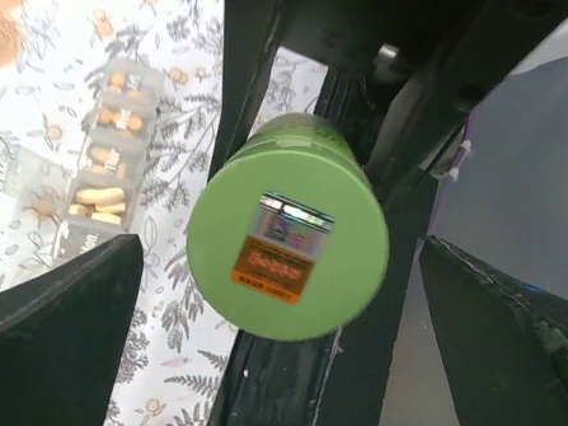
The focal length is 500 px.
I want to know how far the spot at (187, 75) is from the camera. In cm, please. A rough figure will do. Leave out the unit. 38
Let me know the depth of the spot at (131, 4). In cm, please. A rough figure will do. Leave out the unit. 37
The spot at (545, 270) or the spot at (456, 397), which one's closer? spot at (456, 397)
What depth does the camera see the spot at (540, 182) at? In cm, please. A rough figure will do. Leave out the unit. 54
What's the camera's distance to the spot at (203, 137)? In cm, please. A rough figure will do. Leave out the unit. 37
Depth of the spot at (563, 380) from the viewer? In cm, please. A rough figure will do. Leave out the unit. 7
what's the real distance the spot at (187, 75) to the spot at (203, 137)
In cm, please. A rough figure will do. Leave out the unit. 5
